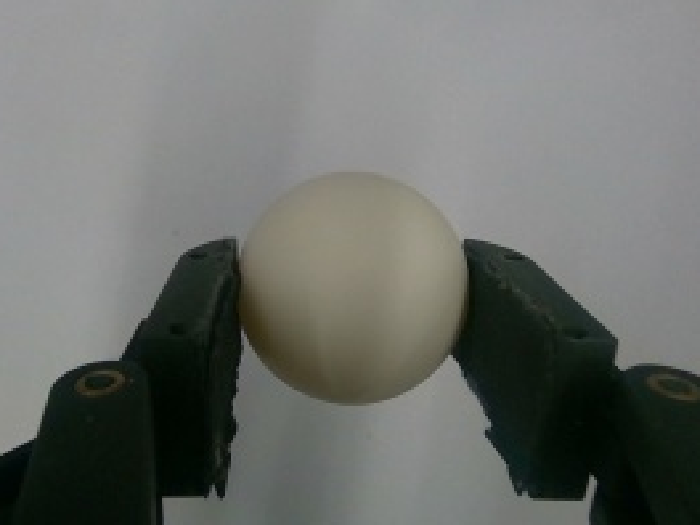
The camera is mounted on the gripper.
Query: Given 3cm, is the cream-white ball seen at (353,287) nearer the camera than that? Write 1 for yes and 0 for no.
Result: 0
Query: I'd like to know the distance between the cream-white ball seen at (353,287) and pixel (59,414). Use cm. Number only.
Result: 3.9
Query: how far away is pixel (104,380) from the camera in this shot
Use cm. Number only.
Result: 6.5
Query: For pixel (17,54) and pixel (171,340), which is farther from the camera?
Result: pixel (17,54)
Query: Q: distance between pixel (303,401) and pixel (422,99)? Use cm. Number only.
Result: 12.2
